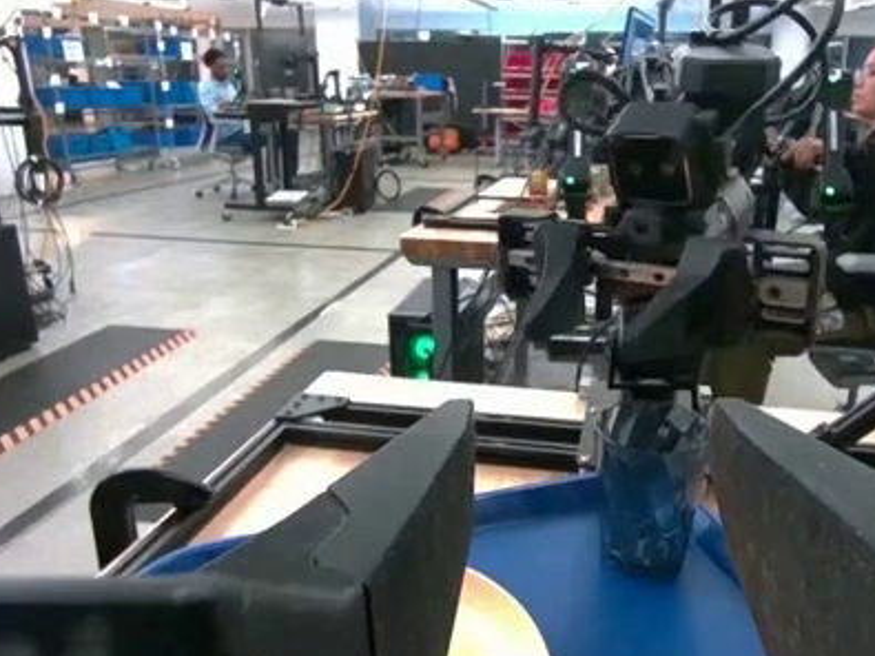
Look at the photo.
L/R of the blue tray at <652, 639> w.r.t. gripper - right
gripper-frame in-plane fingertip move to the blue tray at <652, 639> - right 0.07 m, down 0.32 m
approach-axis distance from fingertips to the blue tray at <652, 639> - 0.29 m
